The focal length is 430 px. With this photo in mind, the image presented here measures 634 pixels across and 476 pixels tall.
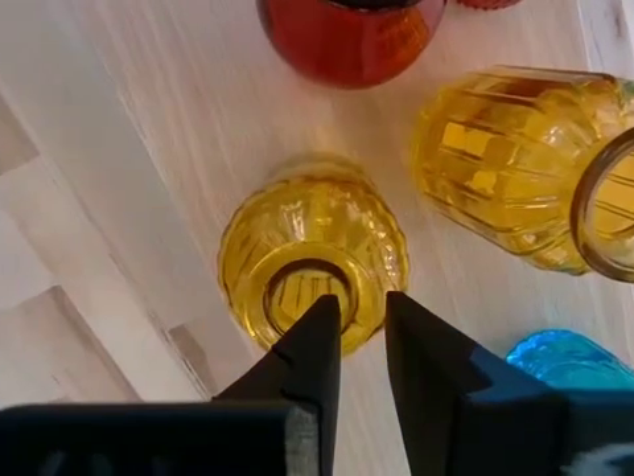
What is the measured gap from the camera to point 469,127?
135 millimetres

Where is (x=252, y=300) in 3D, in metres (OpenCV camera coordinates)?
(-0.018, 0.018, 0.124)

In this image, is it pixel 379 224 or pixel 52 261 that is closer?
pixel 379 224

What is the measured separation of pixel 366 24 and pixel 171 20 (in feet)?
0.32

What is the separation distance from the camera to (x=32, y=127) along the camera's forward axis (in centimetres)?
23.7

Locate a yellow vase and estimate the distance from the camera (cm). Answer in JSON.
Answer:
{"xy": [311, 258], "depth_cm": 11.9}

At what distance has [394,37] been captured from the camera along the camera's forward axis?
13.6cm

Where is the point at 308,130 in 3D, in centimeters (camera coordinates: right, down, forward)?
(-0.4, -4.9, 19.4)

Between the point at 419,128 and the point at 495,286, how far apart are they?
91mm

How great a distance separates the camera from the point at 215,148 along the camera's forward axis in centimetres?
19.6

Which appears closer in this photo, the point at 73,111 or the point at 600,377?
the point at 600,377

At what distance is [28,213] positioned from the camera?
0.25m

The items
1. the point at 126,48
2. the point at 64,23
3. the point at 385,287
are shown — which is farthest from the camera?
the point at 64,23

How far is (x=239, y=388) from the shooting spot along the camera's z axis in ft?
0.20

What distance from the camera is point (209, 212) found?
205 millimetres

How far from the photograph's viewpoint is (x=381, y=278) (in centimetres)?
12.5

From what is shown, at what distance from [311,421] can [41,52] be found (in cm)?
25.6

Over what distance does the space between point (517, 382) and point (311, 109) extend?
15.4cm
